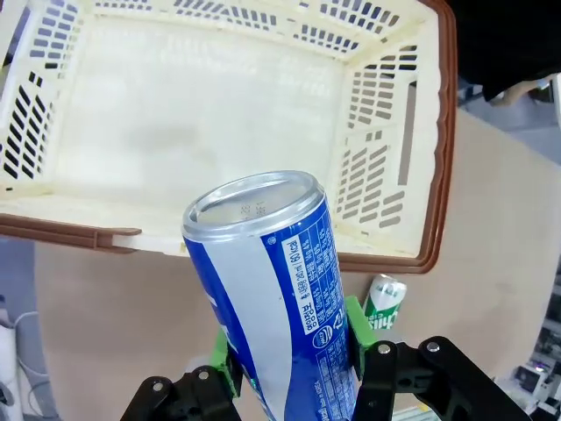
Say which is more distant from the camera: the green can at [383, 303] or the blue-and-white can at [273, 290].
the green can

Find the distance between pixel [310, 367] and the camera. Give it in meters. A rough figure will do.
0.11 m

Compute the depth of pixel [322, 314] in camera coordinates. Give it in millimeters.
102 mm

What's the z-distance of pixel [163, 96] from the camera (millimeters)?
342 mm

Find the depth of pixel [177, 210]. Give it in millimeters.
363 mm

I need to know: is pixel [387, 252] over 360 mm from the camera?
no

